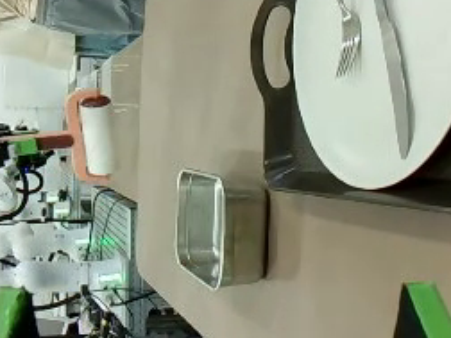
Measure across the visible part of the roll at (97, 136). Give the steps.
Actual size ≈ 10.4 cm
Opposite edges: (94, 99), (100, 174)
Size in pixels = √((100 - 94)² + (174 - 99)²) = 75 px
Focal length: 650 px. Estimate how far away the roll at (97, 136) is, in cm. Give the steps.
Distance from the camera = focal length · actual size / size in pixels = 650 · 10.4 / 75 = 90.1 cm
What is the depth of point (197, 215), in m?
0.839
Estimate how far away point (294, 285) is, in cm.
63.3
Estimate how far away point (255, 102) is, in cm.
75.6
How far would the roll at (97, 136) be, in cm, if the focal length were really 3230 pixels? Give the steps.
Distance from the camera = focal length · actual size / size in pixels = 3230 · 10.4 / 75 = 447.9 cm
